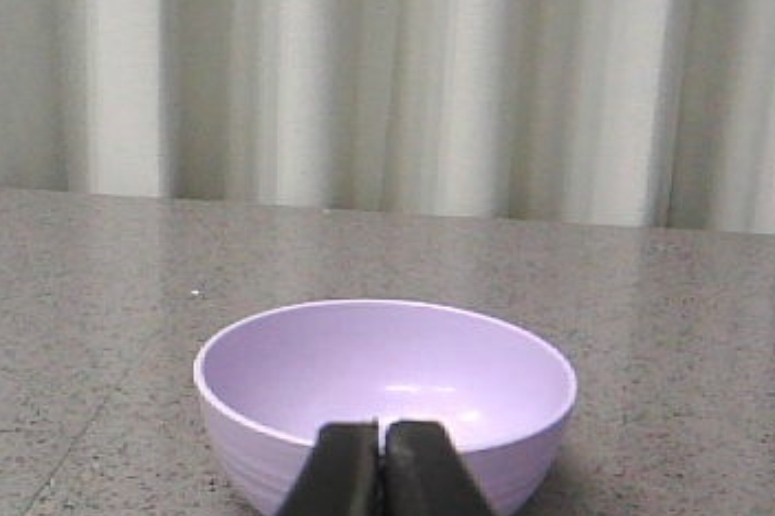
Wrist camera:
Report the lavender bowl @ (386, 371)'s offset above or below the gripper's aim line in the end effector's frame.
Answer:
down: 0.14 meters
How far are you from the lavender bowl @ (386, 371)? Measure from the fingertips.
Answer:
roughly 0.32 meters
